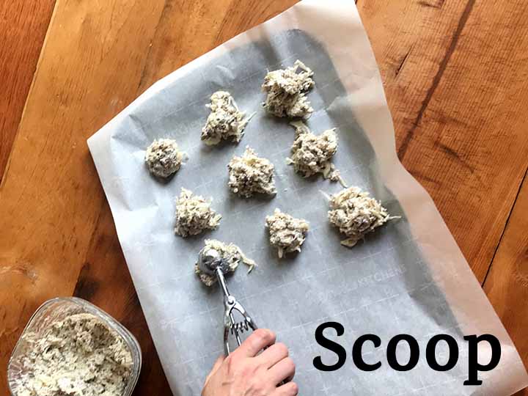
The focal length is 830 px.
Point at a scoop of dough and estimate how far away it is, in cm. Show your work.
Location: (356, 214)
Endpoints: (330, 207), (399, 218)
Apparent size = sqrt((399 - 330)^2 + (218 - 207)^2) = 70 px
Actual size: about 8.6 cm
Distance from the camera = focal length * actual size / apparent size = 830 * 8.6 / 70 = 102.0 cm
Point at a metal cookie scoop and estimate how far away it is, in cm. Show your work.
Location: (229, 301)
Endpoints: (207, 248), (241, 342)
Apparent size = sqrt((241 - 207)^2 + (342 - 248)^2) = 100 px
Actual size: about 12.4 cm
Distance from the camera = focal length * actual size / apparent size = 830 * 12.4 / 100 = 102.9 cm
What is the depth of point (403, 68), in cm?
102.6
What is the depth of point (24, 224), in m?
1.06
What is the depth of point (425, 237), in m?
1.01
